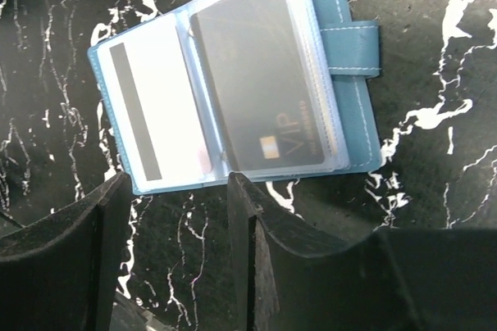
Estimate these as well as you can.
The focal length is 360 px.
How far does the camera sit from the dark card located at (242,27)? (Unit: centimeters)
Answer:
16.6 centimeters
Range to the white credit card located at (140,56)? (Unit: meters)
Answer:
0.205 meters
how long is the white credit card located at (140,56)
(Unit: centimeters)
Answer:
9.4 centimeters
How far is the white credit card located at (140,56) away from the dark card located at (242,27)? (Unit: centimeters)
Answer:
6.7 centimeters
